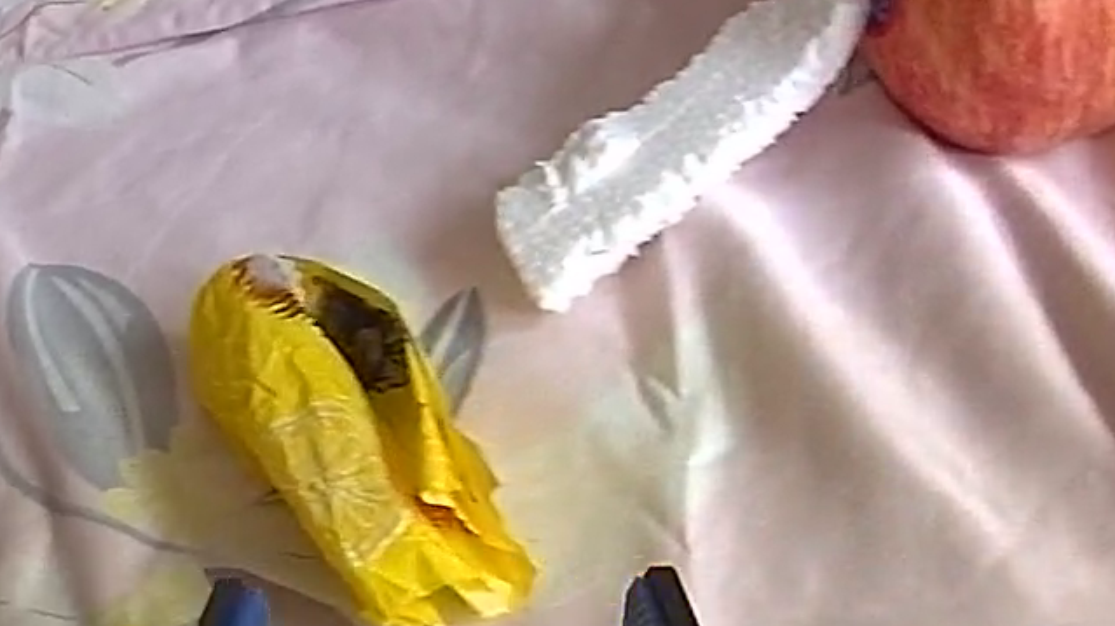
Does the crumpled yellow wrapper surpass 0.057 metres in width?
No
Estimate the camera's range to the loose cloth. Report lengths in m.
0.186
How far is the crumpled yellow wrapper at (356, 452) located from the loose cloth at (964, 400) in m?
0.113
